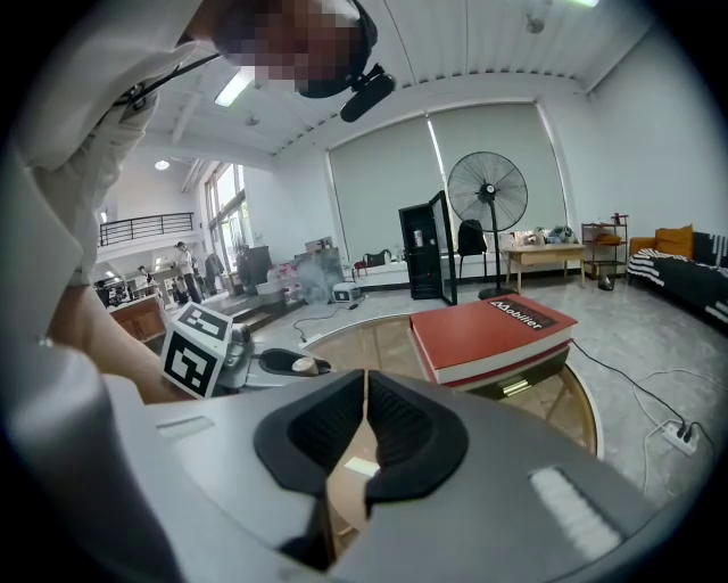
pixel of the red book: x=489, y=330
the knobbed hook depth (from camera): knobbed hook not visible
